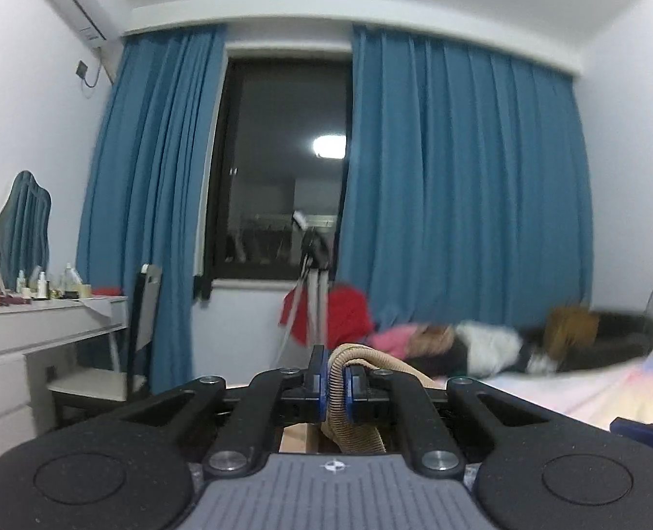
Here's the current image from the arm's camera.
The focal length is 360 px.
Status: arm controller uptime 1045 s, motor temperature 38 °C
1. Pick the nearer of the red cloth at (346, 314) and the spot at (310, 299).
The spot at (310, 299).
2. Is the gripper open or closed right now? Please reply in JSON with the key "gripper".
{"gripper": "closed"}
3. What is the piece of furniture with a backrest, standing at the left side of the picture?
It's a chair with a dark frame and a pale seat.
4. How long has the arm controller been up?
1045 seconds
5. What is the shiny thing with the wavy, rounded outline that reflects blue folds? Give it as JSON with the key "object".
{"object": "mirror"}
